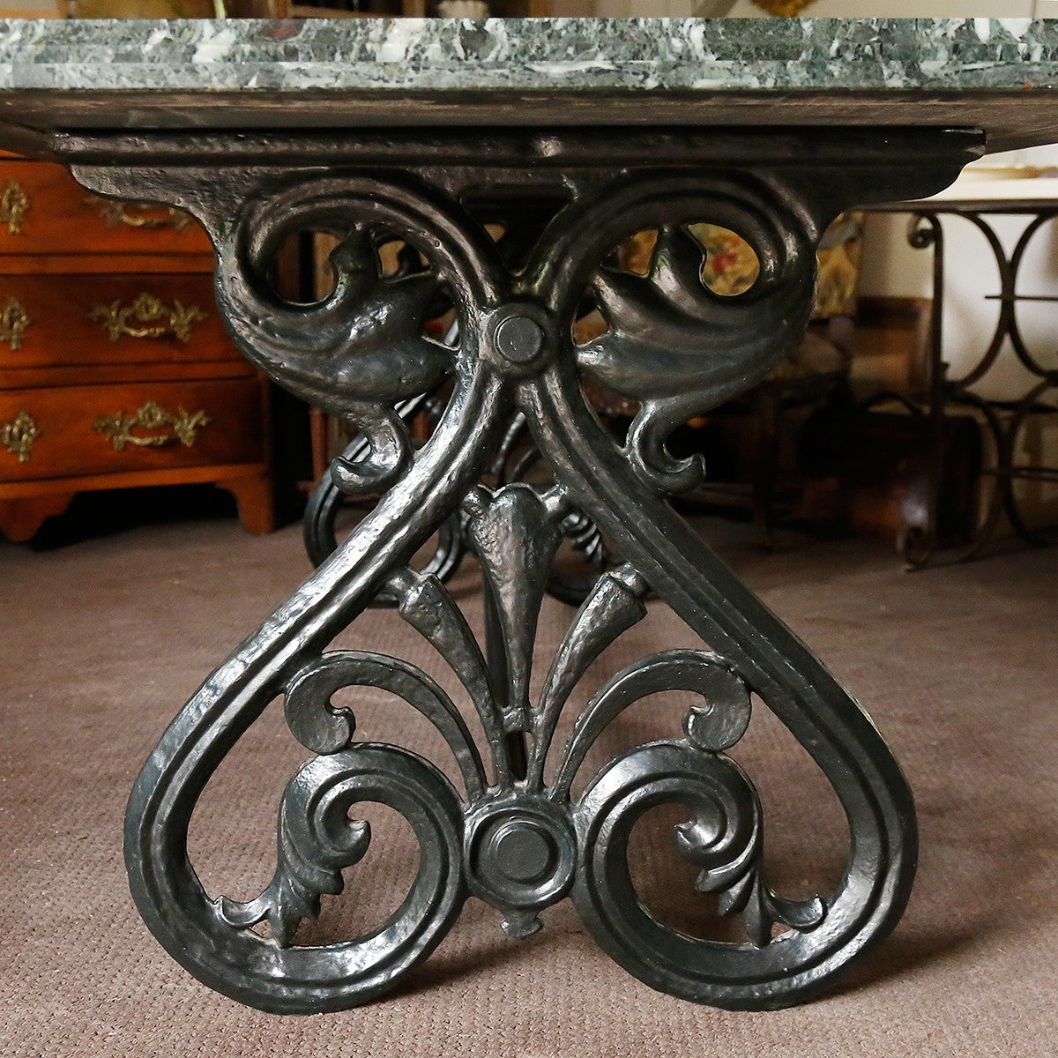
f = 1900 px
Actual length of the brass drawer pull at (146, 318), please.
0.15 meters
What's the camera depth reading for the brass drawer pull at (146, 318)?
2.45 meters
